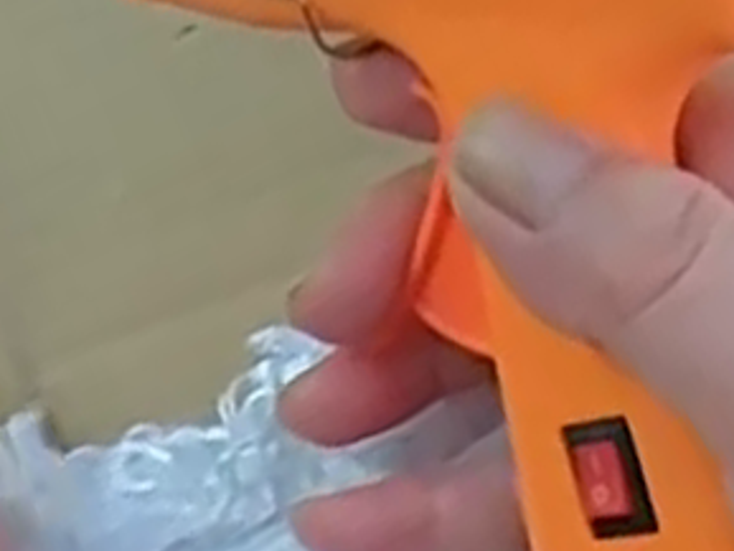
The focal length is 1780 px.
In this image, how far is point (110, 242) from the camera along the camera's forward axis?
29.2 centimetres

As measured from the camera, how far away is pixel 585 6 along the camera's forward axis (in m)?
0.212

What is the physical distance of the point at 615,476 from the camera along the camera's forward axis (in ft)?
0.731

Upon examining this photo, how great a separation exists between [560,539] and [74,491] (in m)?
0.076

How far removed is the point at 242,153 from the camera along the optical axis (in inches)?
11.45

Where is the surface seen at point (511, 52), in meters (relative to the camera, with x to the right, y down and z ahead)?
(0.018, -0.028, 0.222)

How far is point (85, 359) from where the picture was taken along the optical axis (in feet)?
0.929

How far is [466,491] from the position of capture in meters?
0.257

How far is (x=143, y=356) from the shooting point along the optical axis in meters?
0.281

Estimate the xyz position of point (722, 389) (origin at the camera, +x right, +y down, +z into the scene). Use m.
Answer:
(0.040, 0.013, 0.199)

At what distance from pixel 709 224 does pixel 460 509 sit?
7.3 cm

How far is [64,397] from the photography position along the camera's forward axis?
28.1 cm

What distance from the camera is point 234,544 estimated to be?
0.269 meters

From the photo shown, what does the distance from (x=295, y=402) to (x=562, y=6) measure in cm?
7.4

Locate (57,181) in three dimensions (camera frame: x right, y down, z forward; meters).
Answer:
(-0.052, -0.016, 0.300)
